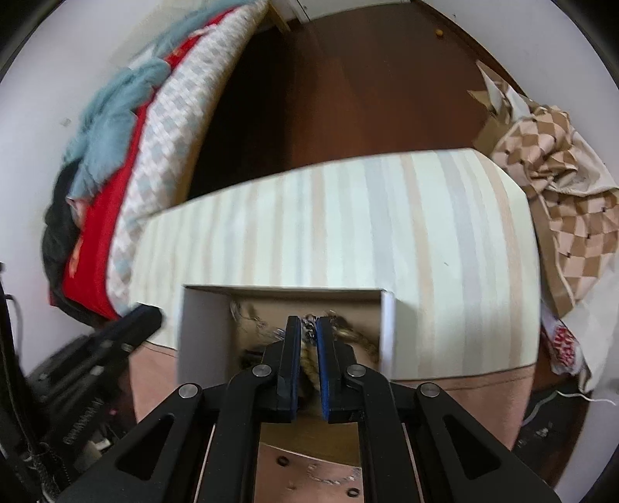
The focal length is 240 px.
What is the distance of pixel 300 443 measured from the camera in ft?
0.46

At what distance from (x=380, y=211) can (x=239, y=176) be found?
2.819ft

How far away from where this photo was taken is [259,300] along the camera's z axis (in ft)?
0.78

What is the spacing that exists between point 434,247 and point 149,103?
81.4cm

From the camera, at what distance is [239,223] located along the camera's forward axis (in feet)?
0.90

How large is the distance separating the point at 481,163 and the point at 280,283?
237 mm

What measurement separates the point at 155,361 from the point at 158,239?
0.671ft

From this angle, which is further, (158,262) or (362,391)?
(158,262)

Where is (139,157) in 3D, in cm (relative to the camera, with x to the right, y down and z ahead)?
(-40.8, -25.7, 43.3)

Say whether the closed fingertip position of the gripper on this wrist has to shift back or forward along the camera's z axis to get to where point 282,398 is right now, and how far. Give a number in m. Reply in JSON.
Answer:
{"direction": "back", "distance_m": 0.064}

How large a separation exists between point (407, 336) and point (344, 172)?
6.68 inches

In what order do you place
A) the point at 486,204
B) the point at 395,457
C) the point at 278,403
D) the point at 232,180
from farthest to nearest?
the point at 232,180, the point at 486,204, the point at 278,403, the point at 395,457

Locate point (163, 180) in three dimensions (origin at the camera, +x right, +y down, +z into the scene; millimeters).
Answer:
(-310, -178, 424)

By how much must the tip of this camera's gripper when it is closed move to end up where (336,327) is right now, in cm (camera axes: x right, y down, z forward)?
(2.3, 1.8, 6.5)

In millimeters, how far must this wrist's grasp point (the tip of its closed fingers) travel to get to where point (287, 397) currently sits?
64

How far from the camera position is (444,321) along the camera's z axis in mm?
169

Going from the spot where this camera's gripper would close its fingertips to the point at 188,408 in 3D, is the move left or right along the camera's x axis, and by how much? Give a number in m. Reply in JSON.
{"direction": "left", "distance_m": 0.035}

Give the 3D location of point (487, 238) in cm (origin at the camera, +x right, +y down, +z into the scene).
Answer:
(15.4, -2.1, 16.1)

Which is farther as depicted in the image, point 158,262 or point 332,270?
point 158,262

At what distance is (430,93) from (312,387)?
1033 mm

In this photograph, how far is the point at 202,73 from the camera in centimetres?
50.1

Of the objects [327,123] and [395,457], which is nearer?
[395,457]

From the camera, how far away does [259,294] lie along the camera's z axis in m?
0.21

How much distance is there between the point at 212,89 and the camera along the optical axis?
0.52m

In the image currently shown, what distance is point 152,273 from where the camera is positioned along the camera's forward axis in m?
0.34

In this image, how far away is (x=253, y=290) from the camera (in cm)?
17.8

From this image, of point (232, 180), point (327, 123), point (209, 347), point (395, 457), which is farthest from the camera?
point (232, 180)
